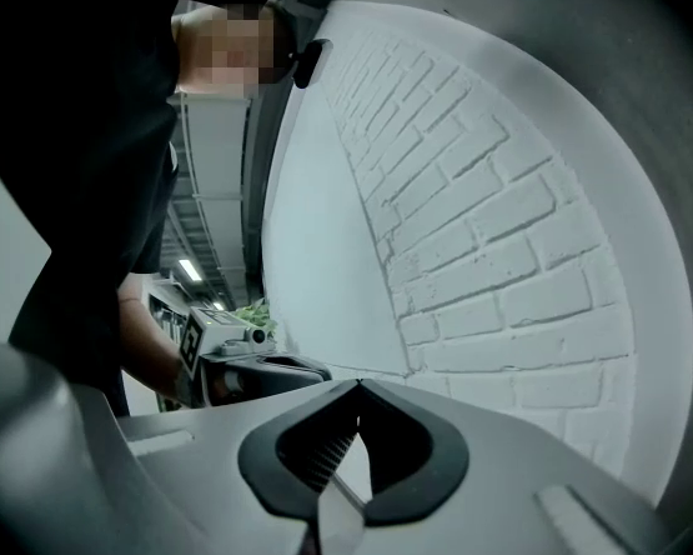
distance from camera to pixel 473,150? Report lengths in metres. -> 0.223 m.
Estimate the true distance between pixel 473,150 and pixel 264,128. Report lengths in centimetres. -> 236.5 cm.
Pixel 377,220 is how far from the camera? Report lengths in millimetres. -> 444 mm.
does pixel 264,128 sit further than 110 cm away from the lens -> Yep.
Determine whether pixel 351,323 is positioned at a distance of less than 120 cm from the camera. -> Yep.
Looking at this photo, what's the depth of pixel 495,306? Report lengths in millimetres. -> 221 mm.
